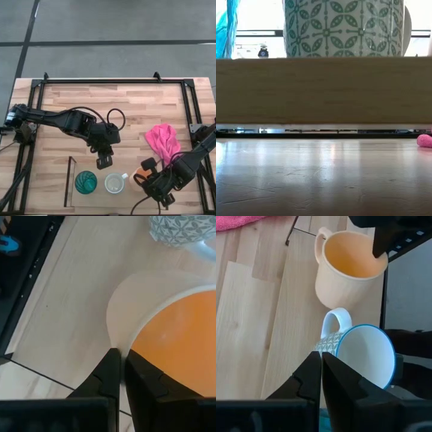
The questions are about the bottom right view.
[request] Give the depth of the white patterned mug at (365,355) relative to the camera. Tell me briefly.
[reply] 29.0 cm from the camera.
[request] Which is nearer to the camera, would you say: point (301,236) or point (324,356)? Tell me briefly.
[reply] Point (324,356) is closer to the camera.
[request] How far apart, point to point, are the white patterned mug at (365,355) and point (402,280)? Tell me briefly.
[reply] 141.8 cm or so.
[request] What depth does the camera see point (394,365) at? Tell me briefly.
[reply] 25.2 cm.
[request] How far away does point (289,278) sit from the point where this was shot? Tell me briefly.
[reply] Around 32.1 cm.
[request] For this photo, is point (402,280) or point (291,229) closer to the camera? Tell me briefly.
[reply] point (291,229)
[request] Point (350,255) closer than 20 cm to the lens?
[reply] no
